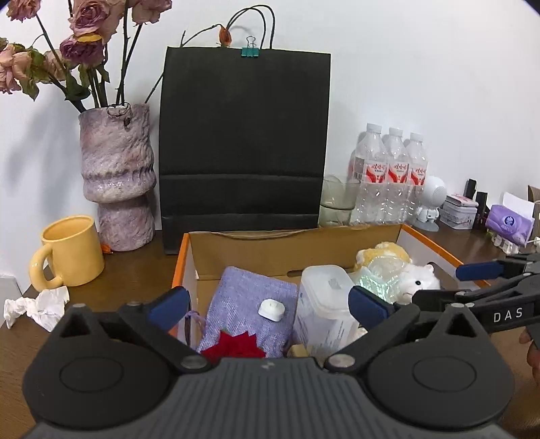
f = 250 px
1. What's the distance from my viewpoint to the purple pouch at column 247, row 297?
Depth: 0.284 metres.
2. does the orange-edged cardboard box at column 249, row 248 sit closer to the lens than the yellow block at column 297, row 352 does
no
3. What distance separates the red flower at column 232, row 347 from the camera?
About 0.175 metres.
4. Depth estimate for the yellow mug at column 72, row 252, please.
Roughly 0.268 metres.
